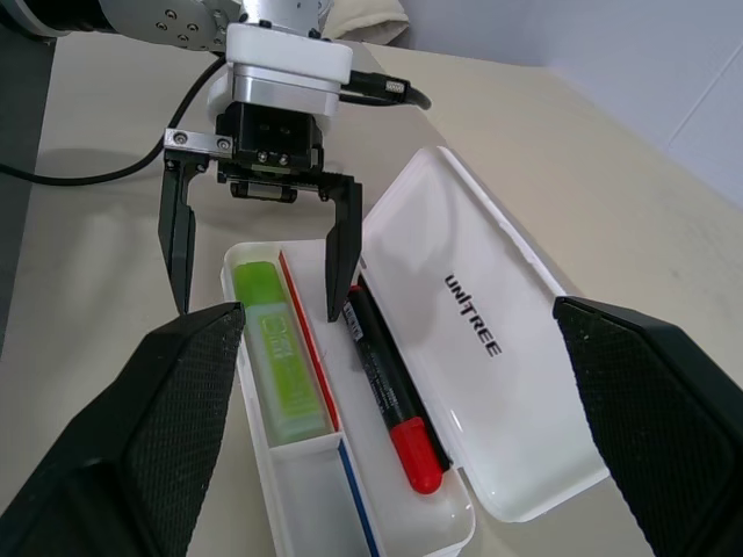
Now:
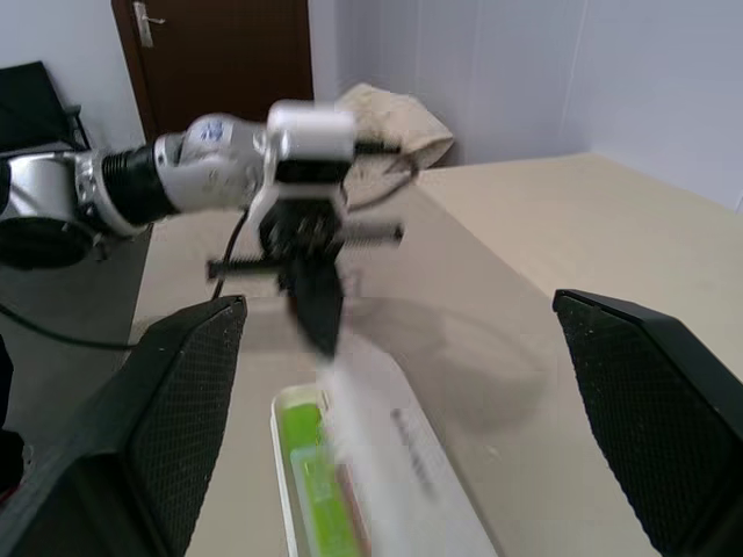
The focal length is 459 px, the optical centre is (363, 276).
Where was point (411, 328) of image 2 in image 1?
[369, 205]
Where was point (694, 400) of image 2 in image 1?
on the gripper
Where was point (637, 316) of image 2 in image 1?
on the gripper
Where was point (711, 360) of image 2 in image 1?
on the gripper
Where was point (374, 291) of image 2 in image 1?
[330, 161]
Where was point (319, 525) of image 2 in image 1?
[279, 379]
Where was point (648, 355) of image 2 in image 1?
on the gripper
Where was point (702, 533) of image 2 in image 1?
on the gripper
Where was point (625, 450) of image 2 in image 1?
on the gripper
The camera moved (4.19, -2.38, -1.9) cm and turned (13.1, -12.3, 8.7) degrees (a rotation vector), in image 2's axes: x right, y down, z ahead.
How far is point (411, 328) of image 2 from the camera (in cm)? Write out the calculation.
Same point in image 1: (369, 205)
Lens distortion: small
Corrected for the turn = (369, 205) rotated by (-13.1, 12.3, -8.7) degrees = (466, 302)
Shift in x = 466 − 411 = 55 px
Pixels from centre = 466 − 363 = 103 px
Depth = (focal length × move right − pixels from centre × move ahead) / shift = (459 × 4.19 − 103 × (-1.9)) / 55 = (1923.21 − (-195.7)) / 55 = 2118.91 / 55 = 38.5 cm
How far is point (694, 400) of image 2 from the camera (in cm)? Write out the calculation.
Same point in image 1: it moves with the camera, so can't triangulate
Depth by eye ≈ 6.2 cm
